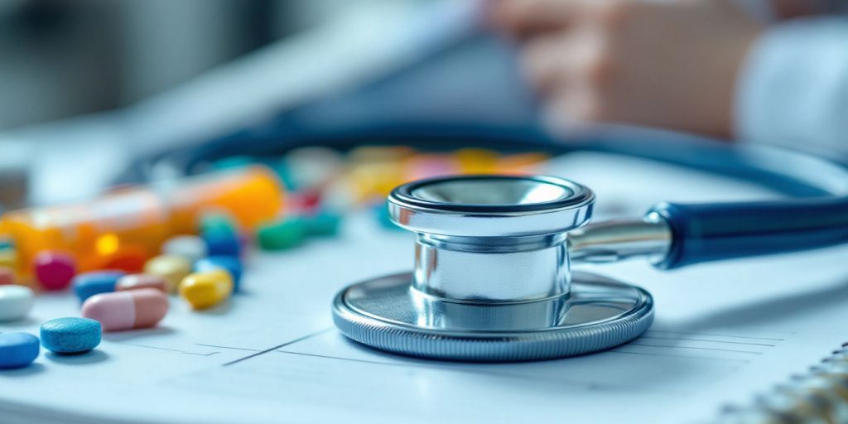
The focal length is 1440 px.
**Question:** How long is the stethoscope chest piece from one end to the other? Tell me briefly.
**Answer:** Judging from the image, the stethoscope chest piece is about 4.5 cm long.

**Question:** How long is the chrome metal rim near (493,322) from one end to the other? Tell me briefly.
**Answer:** Judging from the image, the chrome metal rim near (493,322) is about 4.6 cm long.

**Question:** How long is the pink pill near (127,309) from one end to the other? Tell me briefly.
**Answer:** Judging from the image, the pink pill near (127,309) is about 1.3 cm long.

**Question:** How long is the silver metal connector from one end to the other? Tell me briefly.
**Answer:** Judging from the image, the silver metal connector is about 1.7 cm long.

